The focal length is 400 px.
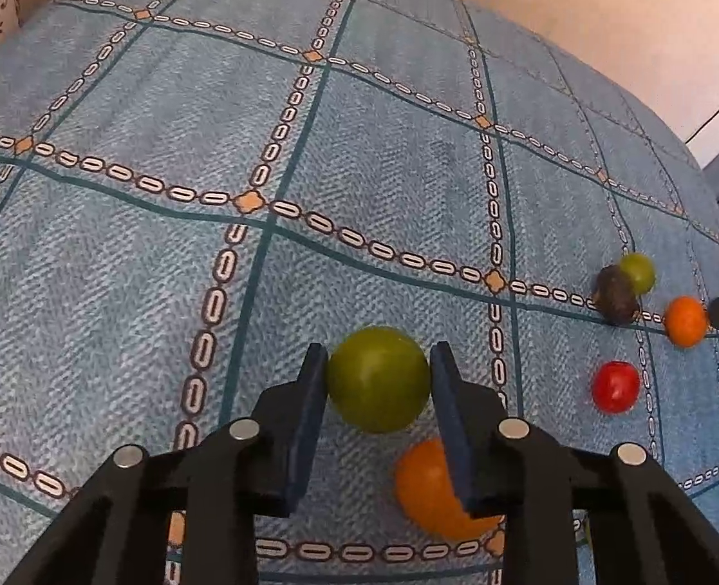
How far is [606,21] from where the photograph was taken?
796mm

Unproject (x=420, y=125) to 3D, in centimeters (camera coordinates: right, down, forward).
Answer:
(3.7, -10.2, 22.5)

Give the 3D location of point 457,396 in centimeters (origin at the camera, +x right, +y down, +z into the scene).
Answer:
(2.5, 2.7, 9.6)

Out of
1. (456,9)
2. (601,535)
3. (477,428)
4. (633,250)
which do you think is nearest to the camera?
(601,535)

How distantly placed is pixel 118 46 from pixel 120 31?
0.73 inches

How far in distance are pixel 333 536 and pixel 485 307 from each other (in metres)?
0.125

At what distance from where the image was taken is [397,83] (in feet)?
0.771

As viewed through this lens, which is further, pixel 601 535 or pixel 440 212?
pixel 440 212

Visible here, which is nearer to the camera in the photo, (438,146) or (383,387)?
(383,387)

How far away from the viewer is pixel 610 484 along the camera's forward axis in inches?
2.50

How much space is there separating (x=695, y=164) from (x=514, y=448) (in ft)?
2.037

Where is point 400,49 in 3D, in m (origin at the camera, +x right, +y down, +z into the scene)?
(0.029, -0.182, 0.256)

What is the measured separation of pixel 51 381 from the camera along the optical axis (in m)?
0.107

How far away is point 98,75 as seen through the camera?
160 millimetres

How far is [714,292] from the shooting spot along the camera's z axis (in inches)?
10.89

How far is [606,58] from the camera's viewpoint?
2.957 feet

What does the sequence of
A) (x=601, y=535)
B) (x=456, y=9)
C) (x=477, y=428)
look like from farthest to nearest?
1. (x=456, y=9)
2. (x=477, y=428)
3. (x=601, y=535)

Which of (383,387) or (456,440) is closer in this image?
(456,440)

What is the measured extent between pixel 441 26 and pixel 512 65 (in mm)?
79

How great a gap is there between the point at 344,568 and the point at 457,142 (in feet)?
0.775

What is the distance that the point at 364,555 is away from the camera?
12.2 cm

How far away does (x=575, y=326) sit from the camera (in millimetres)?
202

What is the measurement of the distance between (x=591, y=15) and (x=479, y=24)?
0.874 metres
